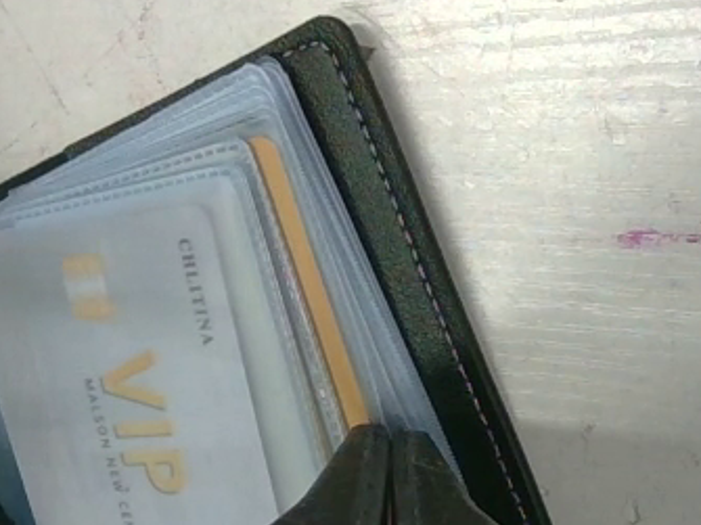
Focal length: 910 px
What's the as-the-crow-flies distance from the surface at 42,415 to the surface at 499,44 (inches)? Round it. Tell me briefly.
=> ~4 inches
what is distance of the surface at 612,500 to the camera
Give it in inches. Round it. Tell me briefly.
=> About 6 inches.
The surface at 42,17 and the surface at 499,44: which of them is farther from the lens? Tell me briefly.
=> The surface at 42,17 is the farther one.
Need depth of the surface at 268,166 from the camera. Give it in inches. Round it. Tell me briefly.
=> Its depth is about 6 inches.
